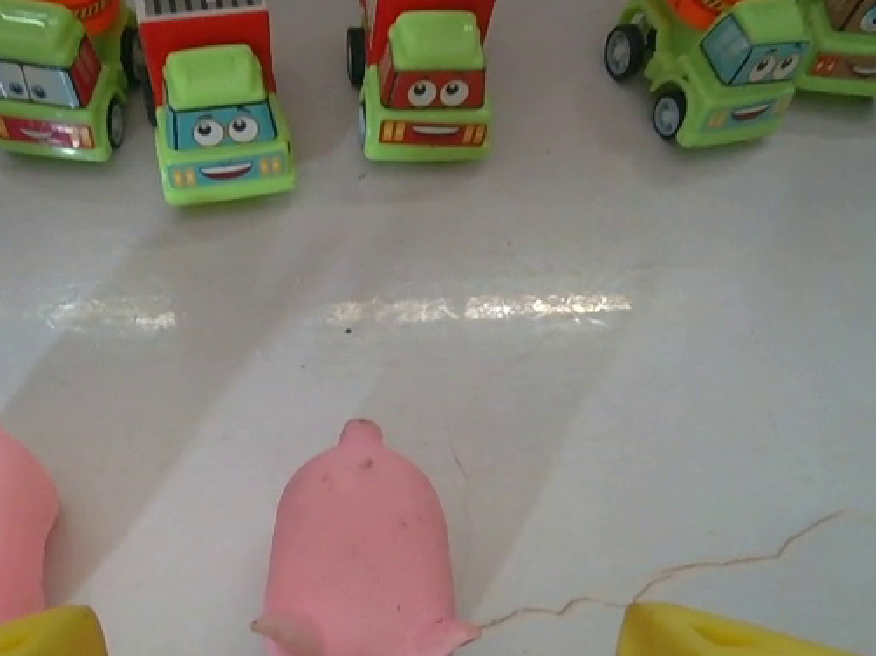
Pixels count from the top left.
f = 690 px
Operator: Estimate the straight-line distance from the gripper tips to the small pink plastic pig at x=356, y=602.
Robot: 0.7cm
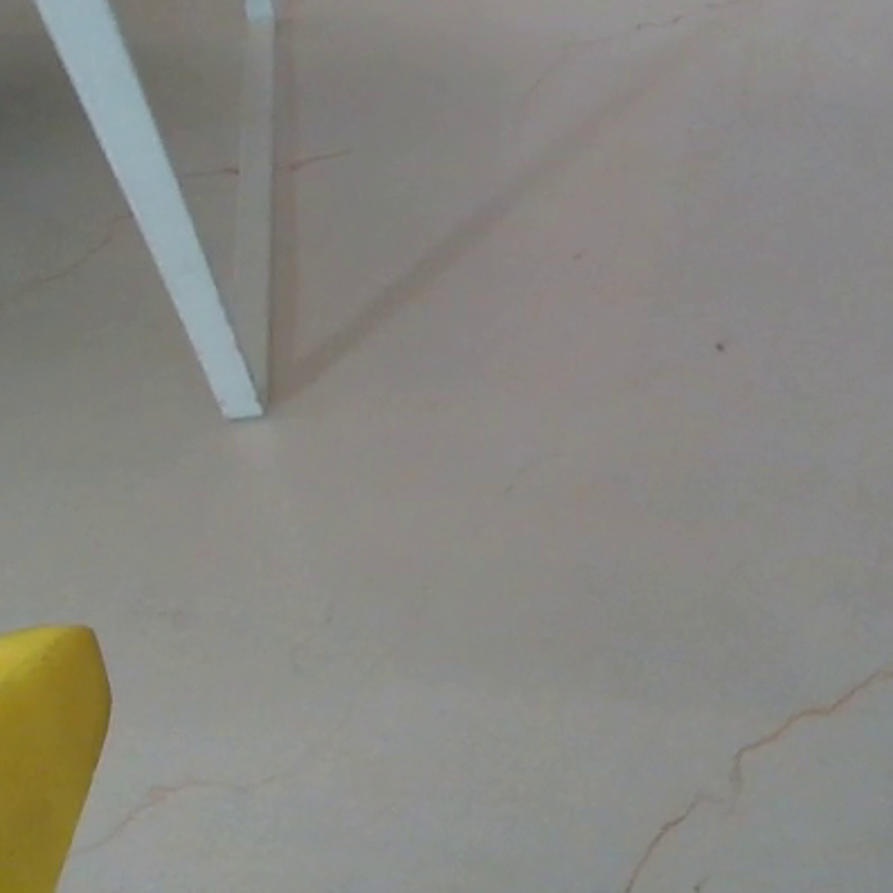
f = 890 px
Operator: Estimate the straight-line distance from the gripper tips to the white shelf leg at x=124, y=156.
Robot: 13.4cm
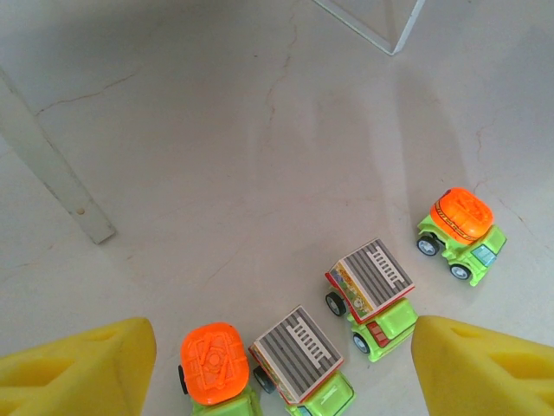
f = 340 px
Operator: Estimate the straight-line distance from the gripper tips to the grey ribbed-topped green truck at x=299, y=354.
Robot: 5.0cm
